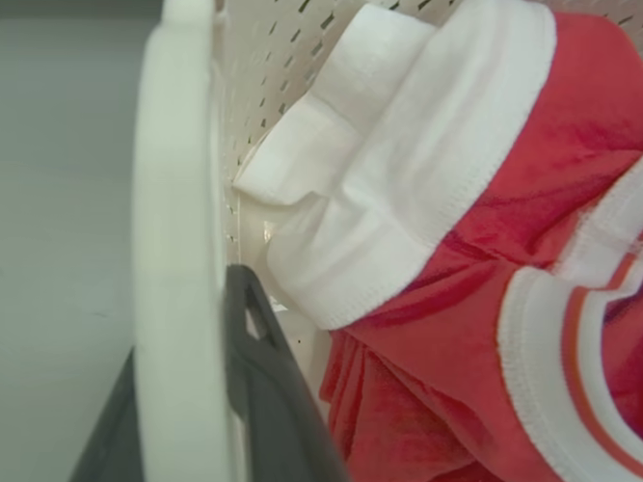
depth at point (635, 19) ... 0.211m
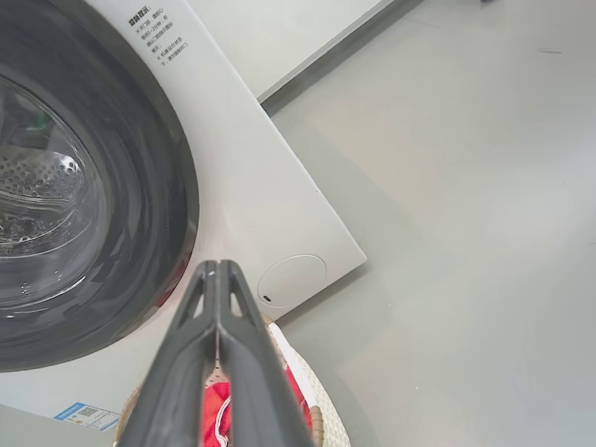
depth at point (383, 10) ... 1.139m
